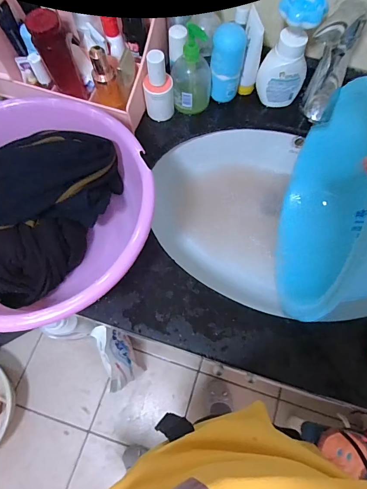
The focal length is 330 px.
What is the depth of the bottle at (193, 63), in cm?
57.3
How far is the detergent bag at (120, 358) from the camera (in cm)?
106.0
